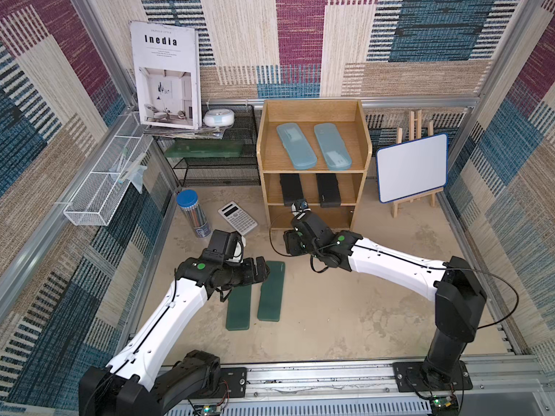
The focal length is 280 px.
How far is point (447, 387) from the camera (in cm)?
73.6
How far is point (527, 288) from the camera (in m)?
0.80
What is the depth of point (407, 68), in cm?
89.2
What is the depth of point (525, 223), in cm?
80.7
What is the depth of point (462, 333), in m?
0.47
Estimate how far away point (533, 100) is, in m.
0.77
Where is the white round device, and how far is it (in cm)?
(216, 117), 88.5 cm
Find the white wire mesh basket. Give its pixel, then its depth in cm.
(96, 201), 71.9 cm
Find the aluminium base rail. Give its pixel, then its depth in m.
(504, 387), 0.751 m
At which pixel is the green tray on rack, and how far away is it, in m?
(180, 147), 1.009 m
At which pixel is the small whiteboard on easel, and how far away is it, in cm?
(405, 170), 100.5 cm
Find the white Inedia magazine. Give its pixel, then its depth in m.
(167, 56), 0.772 m
